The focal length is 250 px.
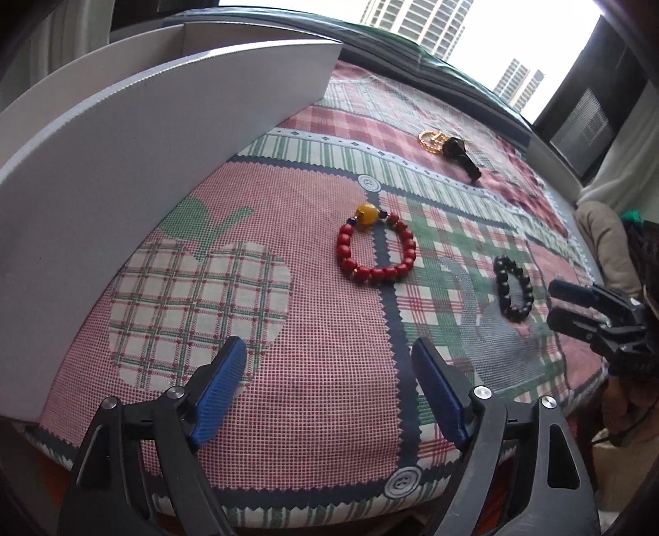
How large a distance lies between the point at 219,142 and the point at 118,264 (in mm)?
116

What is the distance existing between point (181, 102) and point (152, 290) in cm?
10.7

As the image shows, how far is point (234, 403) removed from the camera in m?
0.104

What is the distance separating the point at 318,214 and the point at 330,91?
0.317 metres

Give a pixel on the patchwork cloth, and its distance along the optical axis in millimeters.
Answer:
(313,371), 123 millimeters

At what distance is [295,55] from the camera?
17.5cm

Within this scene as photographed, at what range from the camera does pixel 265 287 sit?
0.143m

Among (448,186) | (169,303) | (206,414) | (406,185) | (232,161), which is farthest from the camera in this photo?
(448,186)

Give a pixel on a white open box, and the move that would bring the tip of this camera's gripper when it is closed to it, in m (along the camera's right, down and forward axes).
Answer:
(124, 165), offset (-0.101, -0.088, -0.043)

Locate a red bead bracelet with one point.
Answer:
(376,250)

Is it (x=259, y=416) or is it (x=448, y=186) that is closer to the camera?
(x=259, y=416)

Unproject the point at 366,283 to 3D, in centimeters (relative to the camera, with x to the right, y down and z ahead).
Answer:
(2.6, 0.7, 16.7)

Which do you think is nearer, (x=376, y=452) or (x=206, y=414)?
(x=206, y=414)

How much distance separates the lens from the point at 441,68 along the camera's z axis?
1.571 ft

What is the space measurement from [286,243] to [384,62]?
63.4 centimetres

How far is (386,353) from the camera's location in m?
0.140

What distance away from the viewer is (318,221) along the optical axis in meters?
0.182

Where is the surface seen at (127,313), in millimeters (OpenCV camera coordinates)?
(-112, 23, 108)

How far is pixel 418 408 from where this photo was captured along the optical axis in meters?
0.124

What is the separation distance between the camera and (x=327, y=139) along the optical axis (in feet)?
0.821
